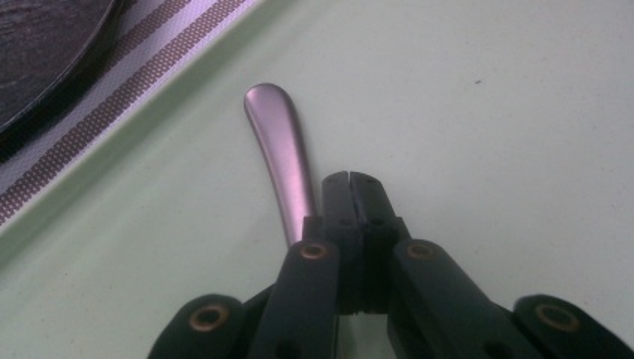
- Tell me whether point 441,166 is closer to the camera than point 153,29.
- yes
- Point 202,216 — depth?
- 11.7 cm
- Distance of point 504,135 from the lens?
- 12.6 cm
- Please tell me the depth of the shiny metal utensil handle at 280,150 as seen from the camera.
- 12.2 cm
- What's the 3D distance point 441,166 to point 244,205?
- 7.5 cm
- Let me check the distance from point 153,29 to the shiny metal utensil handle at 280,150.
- 9.2 cm
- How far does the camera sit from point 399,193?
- 11.8 cm
